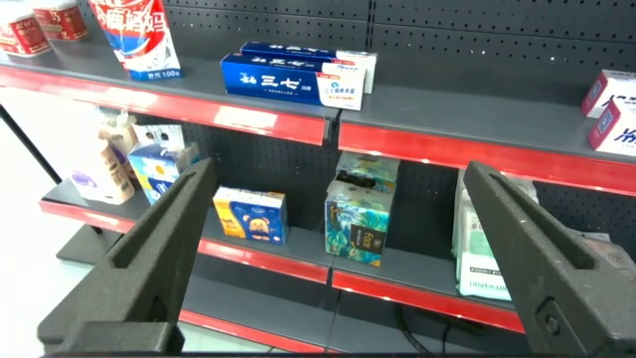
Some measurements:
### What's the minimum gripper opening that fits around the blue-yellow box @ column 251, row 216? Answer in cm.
16.2 cm.

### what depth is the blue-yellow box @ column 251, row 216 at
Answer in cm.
74.3 cm.

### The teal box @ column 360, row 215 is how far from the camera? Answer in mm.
659 mm.

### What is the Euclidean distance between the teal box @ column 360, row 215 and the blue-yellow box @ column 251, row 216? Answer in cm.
25.0 cm.

